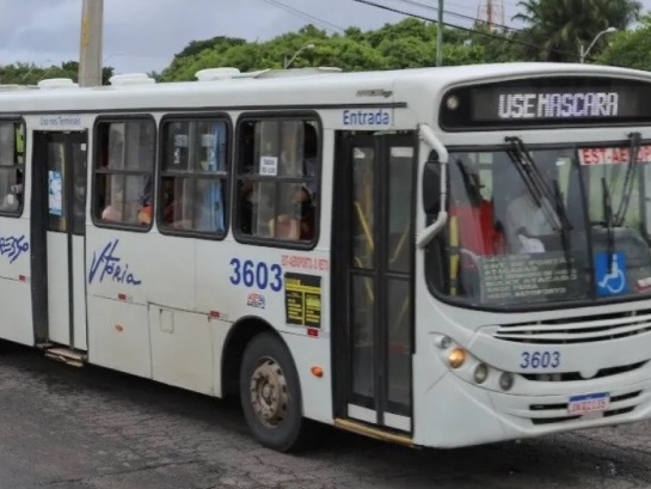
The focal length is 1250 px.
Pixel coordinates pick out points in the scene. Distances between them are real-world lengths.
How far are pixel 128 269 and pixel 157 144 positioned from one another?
41.7 inches

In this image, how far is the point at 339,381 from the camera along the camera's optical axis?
8069 millimetres

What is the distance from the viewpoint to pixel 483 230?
732cm

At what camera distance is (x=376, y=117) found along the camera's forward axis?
770 cm

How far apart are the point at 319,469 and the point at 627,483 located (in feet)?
6.53

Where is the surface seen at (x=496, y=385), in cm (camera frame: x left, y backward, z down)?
(-99, -723, 82)

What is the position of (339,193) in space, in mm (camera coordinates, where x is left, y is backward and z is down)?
(-92, -8015, -329)

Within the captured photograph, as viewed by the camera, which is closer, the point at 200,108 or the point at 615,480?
the point at 615,480

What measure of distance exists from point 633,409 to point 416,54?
6781 cm

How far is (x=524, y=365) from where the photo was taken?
23.8 feet

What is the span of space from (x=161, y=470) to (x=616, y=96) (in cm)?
382

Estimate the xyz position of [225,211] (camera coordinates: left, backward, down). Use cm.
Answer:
(73, -912, -24)

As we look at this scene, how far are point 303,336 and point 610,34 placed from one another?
69699 millimetres

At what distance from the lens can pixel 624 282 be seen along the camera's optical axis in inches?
301

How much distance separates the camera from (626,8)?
7915 centimetres

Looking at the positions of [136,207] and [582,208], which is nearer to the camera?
[582,208]

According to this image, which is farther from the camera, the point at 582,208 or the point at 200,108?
the point at 200,108

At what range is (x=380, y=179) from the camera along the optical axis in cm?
770

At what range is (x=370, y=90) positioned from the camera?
7737mm

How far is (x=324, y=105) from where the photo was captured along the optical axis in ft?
26.8

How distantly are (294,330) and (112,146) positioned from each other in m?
2.96
